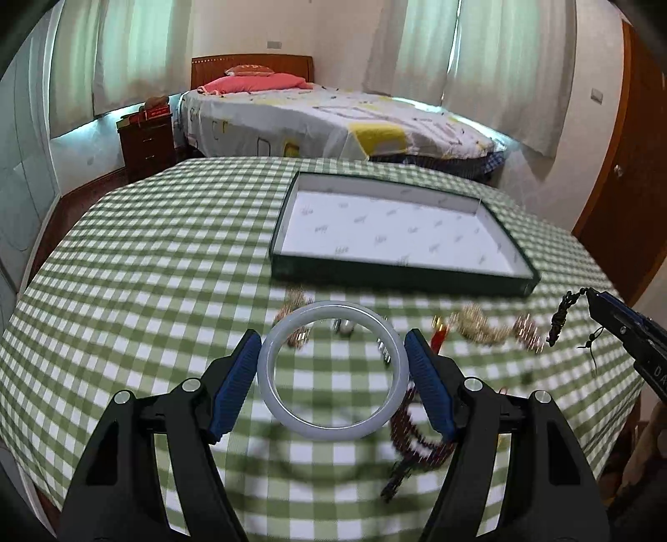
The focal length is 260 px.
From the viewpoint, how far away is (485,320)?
220mm

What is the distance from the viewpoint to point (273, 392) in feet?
0.330

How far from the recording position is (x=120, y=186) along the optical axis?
1.443 meters

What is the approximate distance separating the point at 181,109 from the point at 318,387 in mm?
2322

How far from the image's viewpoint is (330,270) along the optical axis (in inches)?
9.56

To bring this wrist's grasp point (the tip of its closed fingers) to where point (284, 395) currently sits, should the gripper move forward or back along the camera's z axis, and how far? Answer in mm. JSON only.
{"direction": "forward", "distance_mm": 39}

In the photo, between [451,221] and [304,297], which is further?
[451,221]

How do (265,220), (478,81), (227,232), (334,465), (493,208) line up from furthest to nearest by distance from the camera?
1. (478,81)
2. (493,208)
3. (265,220)
4. (227,232)
5. (334,465)

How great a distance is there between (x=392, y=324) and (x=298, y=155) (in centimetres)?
64.7

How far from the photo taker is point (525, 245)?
375mm

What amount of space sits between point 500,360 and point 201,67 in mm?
2647

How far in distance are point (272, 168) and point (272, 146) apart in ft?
1.347

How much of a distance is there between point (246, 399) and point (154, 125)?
2132mm

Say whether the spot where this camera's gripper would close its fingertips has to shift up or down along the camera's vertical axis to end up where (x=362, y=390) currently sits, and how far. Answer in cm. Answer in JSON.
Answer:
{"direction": "down", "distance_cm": 5.7}

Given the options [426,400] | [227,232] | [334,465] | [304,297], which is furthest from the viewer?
[227,232]

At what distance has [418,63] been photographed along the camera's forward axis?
139.0 cm

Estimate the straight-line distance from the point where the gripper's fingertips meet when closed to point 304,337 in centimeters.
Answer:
8.5

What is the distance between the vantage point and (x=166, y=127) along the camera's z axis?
145.3 cm

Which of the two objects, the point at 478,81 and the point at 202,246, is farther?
the point at 478,81

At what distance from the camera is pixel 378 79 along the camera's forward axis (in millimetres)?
1727

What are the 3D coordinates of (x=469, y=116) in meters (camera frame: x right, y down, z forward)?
(0.935, -1.051, 1.359)

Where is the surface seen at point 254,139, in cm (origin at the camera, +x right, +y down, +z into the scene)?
(-30.1, -49.4, 85.9)

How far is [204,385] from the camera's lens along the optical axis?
67 millimetres

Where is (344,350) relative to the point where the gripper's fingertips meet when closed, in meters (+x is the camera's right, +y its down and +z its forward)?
(0.009, 0.032, 0.074)

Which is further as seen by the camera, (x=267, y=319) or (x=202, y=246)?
(x=202, y=246)

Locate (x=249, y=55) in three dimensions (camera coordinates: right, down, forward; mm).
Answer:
(-817, -2063, 1731)

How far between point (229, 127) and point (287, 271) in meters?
1.094
